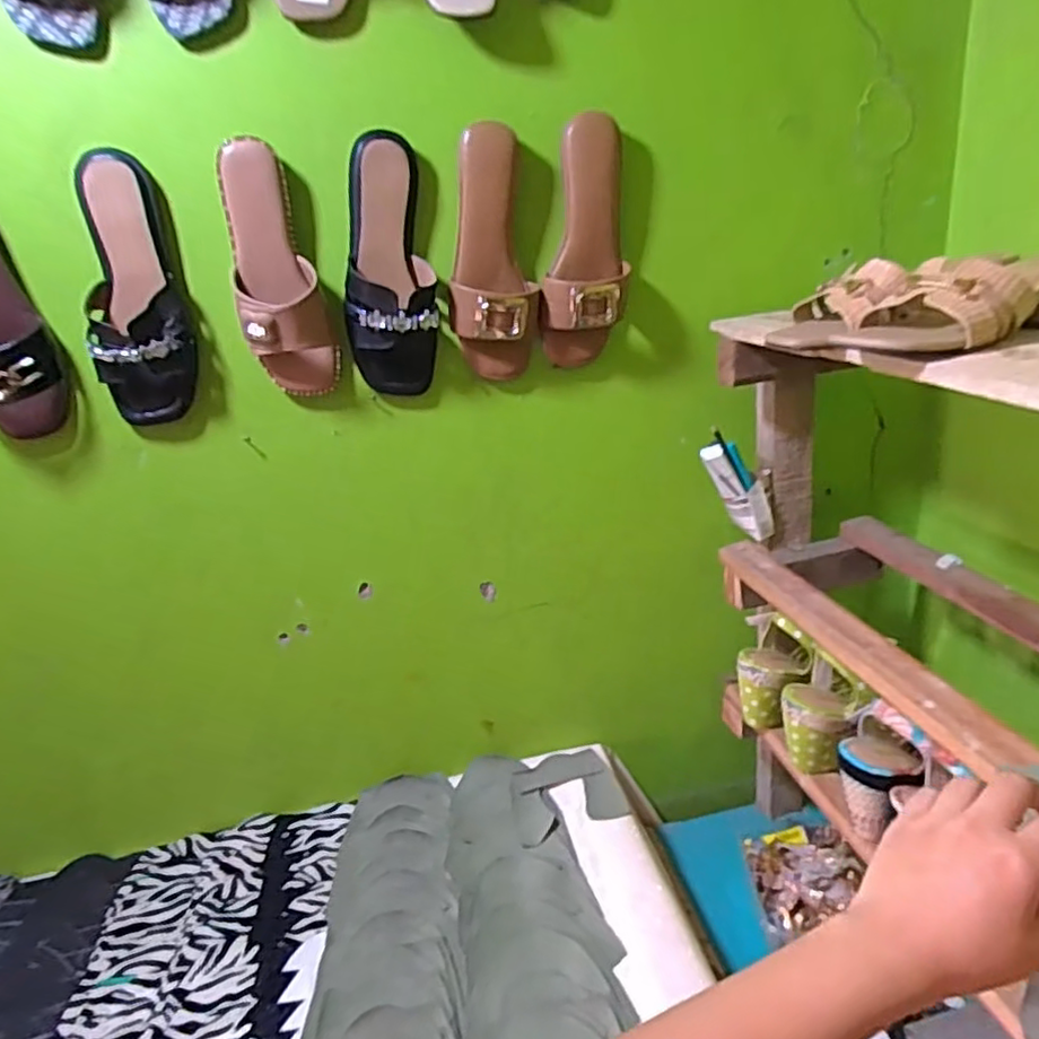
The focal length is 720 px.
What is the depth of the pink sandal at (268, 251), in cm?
71.0
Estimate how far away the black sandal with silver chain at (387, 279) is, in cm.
73.4
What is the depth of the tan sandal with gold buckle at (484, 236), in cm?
75.0
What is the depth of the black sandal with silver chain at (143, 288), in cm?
70.3
